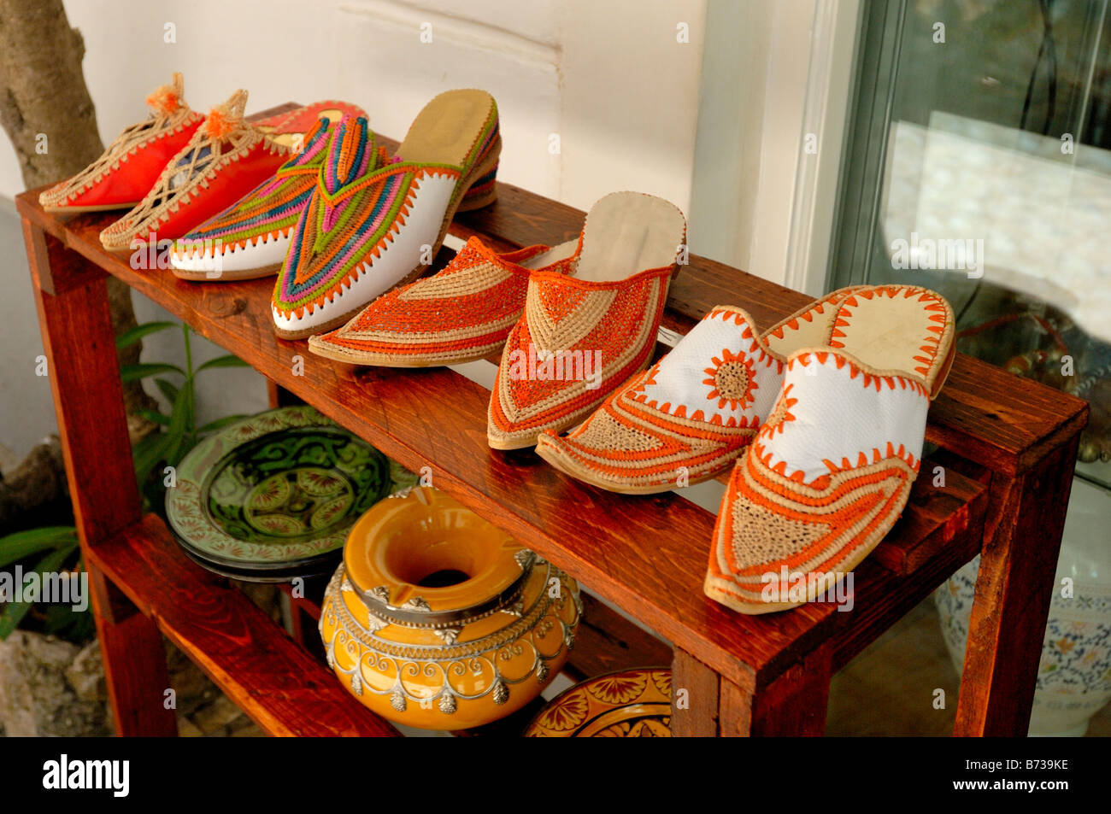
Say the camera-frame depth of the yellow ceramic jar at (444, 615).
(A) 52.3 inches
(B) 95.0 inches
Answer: A
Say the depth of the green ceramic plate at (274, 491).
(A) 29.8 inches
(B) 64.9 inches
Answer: B
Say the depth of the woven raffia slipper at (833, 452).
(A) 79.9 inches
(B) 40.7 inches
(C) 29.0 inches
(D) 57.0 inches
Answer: B
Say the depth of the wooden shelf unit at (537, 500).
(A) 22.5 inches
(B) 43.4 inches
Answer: B
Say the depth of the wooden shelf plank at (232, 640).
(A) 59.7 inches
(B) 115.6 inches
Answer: A
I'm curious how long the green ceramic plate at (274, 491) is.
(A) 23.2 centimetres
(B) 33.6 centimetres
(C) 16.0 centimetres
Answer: A
